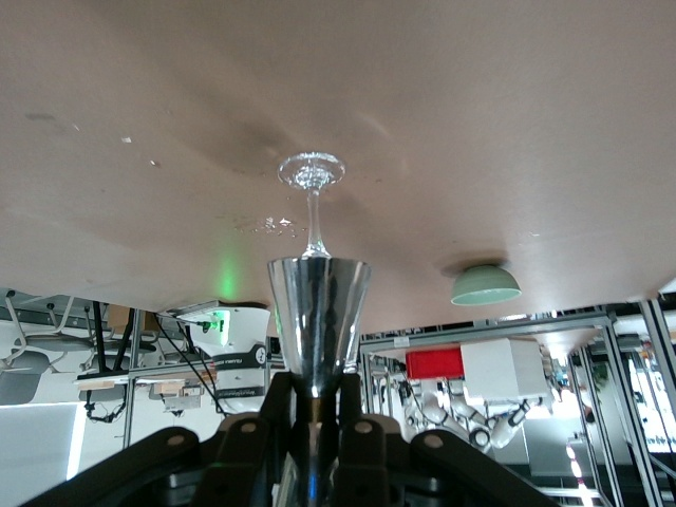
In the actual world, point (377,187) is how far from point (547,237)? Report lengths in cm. 35.6
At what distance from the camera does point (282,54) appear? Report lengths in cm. 27.6
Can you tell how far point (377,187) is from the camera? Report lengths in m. 0.463
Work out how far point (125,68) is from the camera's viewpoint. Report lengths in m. 0.276
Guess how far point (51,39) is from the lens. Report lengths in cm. 25.2
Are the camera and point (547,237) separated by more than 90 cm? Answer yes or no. no
